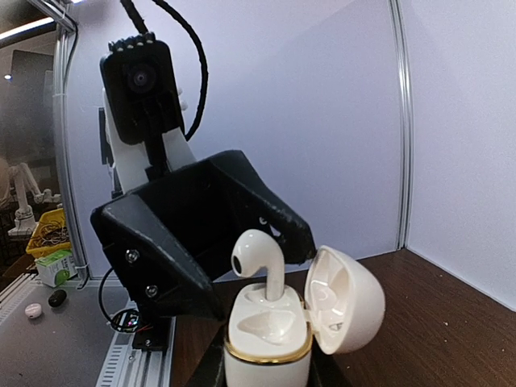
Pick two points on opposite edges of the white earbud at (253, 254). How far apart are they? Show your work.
Physical size: about 2.0 cm
Endpoints: (236, 241), (284, 280)
Apparent size = sqrt((284 - 236)^2 + (280 - 241)^2) = 62 px
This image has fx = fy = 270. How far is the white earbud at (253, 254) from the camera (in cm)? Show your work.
Distance = focal length * physical size / apparent size = 270 * 2.0 / 62 = 8.7 cm
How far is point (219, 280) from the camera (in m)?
0.697
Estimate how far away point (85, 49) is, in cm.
55.8
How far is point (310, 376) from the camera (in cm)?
6.3
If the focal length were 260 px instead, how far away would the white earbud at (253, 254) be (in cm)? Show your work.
Distance = focal length * physical size / apparent size = 260 * 2.0 / 62 = 8.4 cm
